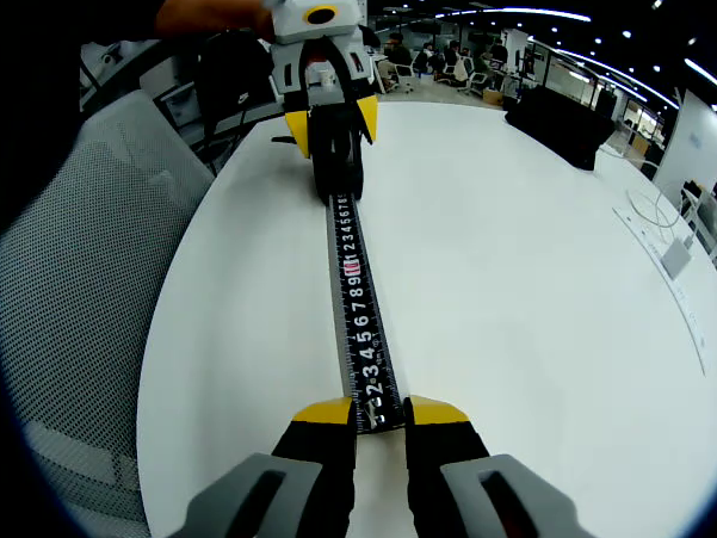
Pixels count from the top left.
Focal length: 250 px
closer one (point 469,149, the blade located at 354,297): the blade located at 354,297
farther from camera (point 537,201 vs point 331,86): point 331,86
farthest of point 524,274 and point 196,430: point 524,274
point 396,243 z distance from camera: 19.2 centimetres
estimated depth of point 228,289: 17.6 centimetres
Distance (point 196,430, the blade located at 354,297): 13.5 centimetres
